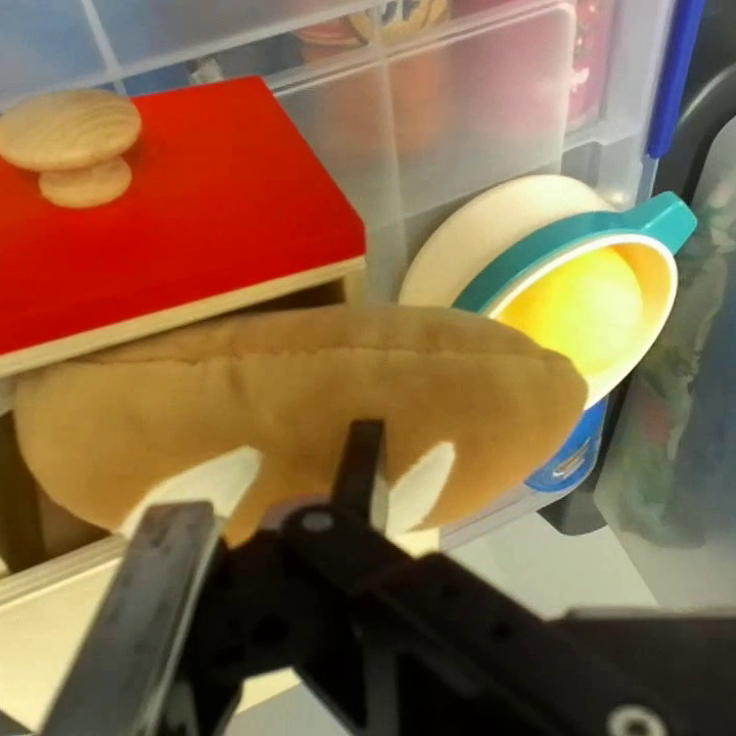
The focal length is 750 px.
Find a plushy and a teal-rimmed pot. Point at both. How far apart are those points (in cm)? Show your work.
Plushy: at (297, 393), depth ≈ 16.4 cm
Teal-rimmed pot: at (512, 245), depth ≈ 30.8 cm
Gap across the image ≈ 8.0 cm
Depth gap = 30.8 - 16.4 = 14.4 cm
Straight-line distance = √(gap across the image² + depth gap²) = √(8.0² + 14.4²) = 16.5 cm
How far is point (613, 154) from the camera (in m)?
0.36
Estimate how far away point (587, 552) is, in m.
0.80
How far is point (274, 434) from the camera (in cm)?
16.6
